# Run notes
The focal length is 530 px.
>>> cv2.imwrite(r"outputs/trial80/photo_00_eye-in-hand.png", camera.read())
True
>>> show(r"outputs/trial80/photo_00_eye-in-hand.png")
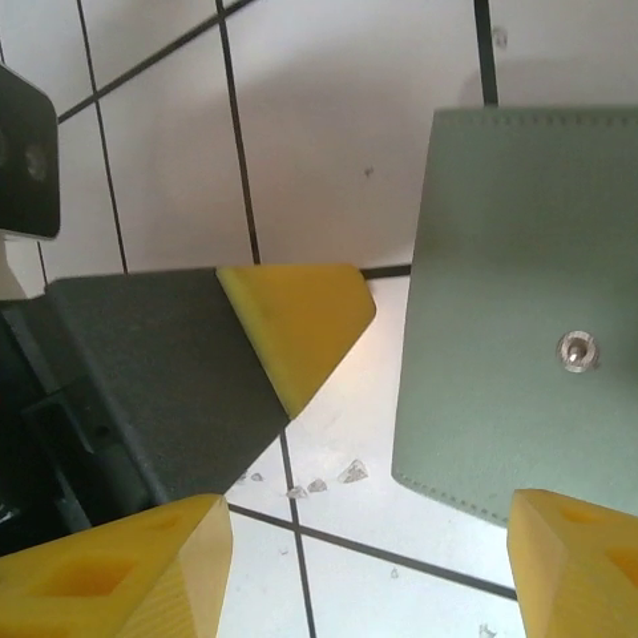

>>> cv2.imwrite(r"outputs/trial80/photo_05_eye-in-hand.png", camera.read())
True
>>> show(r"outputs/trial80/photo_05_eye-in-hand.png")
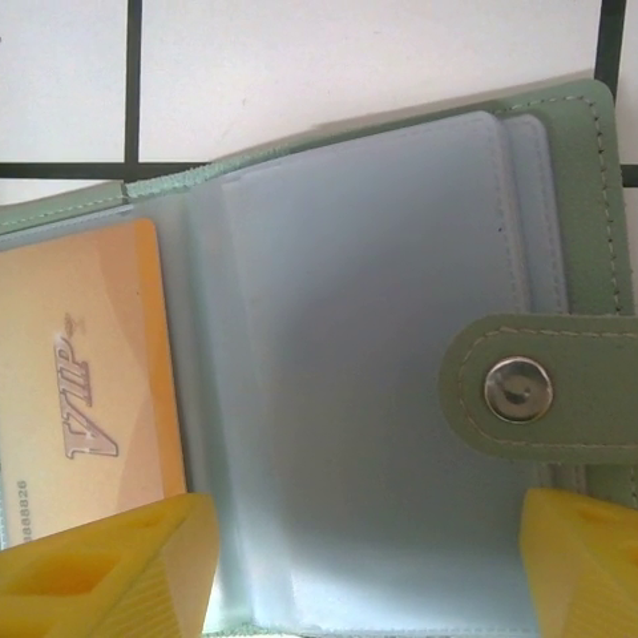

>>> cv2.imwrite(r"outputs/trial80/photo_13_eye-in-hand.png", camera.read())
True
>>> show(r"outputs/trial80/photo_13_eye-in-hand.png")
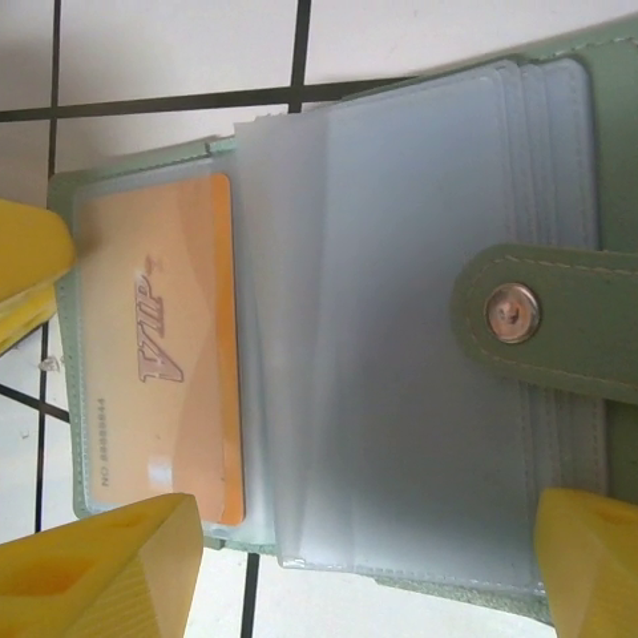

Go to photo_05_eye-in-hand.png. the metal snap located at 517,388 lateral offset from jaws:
right: 0.02 metres
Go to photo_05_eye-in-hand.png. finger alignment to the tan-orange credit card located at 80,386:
left: 0.07 metres, up: 0.01 metres
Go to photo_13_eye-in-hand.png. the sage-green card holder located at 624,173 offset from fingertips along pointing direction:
0.02 metres
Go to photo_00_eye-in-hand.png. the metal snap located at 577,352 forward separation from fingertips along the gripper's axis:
0.04 metres
